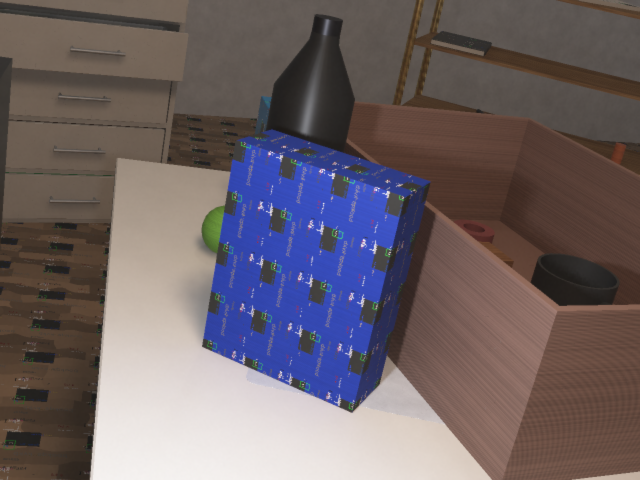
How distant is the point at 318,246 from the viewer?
0.787 meters

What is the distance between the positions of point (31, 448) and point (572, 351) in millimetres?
1259

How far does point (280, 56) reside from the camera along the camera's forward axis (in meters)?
4.118

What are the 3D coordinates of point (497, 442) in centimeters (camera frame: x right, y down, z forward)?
(15.1, 17.2, 75.8)

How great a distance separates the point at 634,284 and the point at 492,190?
300 millimetres

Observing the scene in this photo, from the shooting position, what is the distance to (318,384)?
2.707ft

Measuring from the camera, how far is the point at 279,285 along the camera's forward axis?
0.816 metres

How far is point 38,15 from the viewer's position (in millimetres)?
2484

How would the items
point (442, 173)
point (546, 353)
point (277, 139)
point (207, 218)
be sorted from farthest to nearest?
point (442, 173)
point (207, 218)
point (277, 139)
point (546, 353)

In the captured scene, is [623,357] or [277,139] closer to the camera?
[623,357]

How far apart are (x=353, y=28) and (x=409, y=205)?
11.795 feet

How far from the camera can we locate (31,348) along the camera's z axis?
6.573 ft

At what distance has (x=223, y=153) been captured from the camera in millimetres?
3603

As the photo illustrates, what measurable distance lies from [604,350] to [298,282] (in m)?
0.268

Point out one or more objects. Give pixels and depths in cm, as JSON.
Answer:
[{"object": "box", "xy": [312, 265], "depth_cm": 79.5}]

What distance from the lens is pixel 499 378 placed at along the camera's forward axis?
0.757 metres

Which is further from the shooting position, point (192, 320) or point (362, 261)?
point (192, 320)

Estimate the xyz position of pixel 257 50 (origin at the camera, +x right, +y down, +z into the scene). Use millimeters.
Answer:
(-284, -860, 4057)
